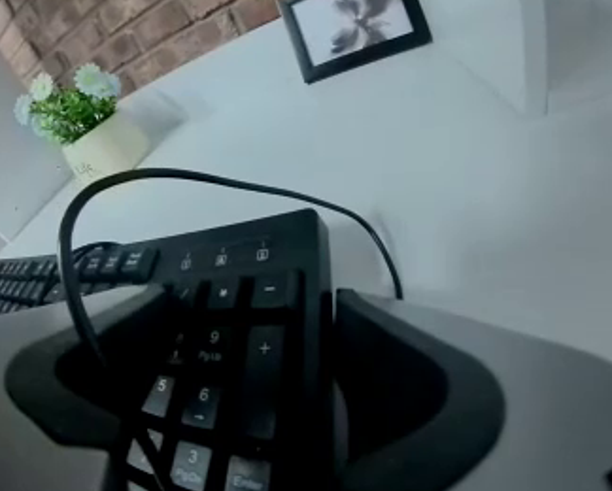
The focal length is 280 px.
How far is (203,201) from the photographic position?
24.0 centimetres

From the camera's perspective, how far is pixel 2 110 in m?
0.303

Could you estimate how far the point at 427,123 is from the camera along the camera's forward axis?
196 mm

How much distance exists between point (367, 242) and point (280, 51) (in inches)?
11.06

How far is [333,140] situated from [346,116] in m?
0.035

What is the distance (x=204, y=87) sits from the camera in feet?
1.134

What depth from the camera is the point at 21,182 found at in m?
0.362

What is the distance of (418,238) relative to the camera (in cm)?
15.1

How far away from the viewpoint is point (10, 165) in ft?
1.103

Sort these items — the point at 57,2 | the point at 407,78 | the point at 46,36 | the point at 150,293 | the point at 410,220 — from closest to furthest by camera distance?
the point at 150,293 < the point at 410,220 < the point at 407,78 < the point at 57,2 < the point at 46,36

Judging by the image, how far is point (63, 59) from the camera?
13.87 inches

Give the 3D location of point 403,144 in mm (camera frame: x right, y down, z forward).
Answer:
(71, -68, 193)

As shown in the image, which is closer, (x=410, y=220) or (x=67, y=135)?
(x=410, y=220)

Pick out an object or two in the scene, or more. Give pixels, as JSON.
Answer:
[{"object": "cable", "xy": [67, 244]}]

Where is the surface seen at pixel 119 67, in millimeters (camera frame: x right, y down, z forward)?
(-341, -309, 377)

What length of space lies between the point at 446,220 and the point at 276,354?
0.109m

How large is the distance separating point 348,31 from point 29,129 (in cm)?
60.1

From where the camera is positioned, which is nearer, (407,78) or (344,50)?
(407,78)
